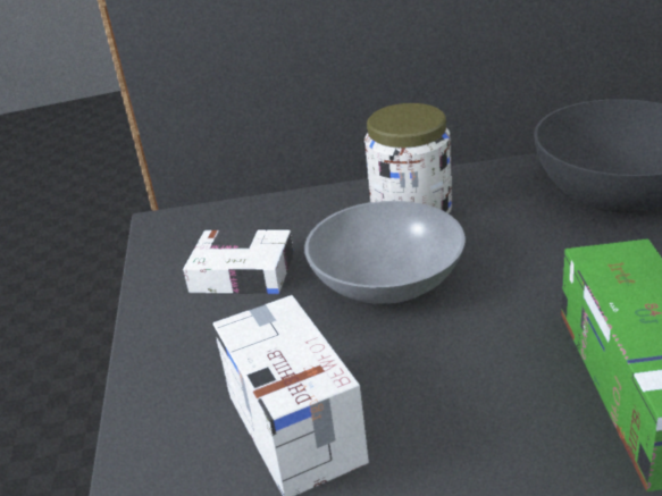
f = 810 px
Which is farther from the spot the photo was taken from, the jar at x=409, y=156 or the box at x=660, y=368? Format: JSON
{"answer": "jar"}

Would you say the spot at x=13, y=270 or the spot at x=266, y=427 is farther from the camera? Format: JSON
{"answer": "spot at x=13, y=270"}

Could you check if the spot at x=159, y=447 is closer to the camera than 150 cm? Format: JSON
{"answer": true}

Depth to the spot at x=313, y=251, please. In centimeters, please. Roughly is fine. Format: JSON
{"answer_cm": 76}

